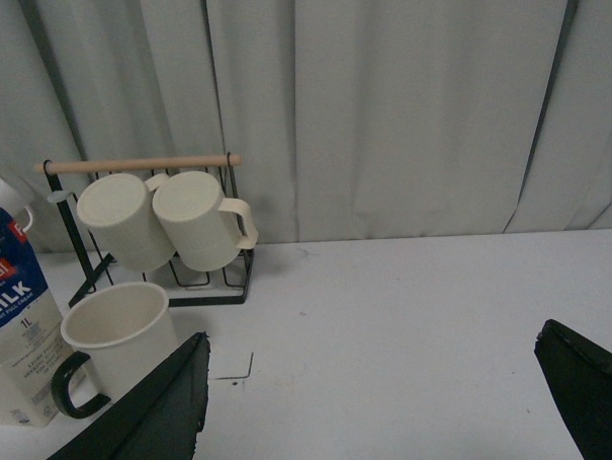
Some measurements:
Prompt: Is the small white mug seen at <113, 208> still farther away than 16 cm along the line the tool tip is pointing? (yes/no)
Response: yes

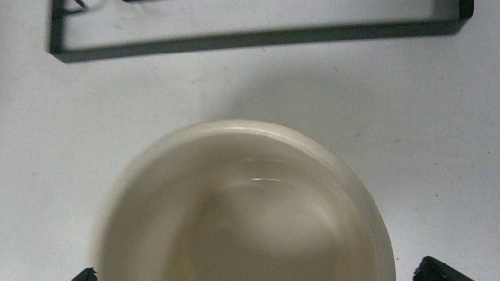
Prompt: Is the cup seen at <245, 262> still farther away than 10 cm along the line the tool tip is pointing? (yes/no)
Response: no

